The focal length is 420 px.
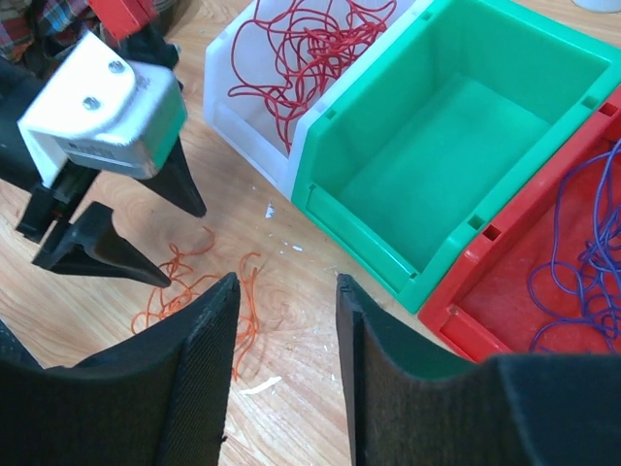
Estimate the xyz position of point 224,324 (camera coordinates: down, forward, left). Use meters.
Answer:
(0.025, 0.114, 0.023)

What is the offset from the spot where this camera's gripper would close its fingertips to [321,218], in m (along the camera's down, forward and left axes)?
(-0.029, 0.144, -0.015)

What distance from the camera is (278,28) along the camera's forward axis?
13.30 inches

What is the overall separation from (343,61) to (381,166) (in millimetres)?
104

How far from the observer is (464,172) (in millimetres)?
307

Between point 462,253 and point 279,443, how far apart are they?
184 mm

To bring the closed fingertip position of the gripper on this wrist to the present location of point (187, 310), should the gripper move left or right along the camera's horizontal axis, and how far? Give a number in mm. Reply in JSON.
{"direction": "left", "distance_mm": 24}

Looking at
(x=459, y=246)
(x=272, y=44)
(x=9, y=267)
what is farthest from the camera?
(x=9, y=267)

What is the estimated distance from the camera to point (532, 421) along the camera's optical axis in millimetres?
31

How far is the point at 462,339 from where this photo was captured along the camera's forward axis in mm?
239

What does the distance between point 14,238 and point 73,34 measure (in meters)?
0.232

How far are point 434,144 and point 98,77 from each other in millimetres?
239

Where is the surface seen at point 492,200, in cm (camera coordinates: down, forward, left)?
(-1.7, 22.0, -9.6)

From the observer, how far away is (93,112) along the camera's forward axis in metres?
0.158

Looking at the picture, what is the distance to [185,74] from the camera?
0.428 metres

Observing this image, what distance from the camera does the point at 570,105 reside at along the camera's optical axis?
26.7 centimetres

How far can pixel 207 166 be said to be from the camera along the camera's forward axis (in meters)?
0.383

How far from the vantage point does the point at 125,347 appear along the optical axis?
0.272 ft

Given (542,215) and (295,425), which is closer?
(542,215)

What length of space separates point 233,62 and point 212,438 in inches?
11.61

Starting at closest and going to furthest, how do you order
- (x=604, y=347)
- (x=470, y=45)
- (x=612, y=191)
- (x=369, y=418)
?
(x=369, y=418) < (x=604, y=347) < (x=612, y=191) < (x=470, y=45)

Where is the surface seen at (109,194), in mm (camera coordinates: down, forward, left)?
(-38, 410, 200)

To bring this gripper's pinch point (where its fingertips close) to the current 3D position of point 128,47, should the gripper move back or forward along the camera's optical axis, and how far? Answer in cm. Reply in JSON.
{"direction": "forward", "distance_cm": 2.1}

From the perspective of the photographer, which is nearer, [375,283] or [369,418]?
[369,418]

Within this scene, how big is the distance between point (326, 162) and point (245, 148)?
7.9cm

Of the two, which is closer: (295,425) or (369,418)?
(369,418)

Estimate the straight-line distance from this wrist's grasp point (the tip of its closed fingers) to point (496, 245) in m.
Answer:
0.125
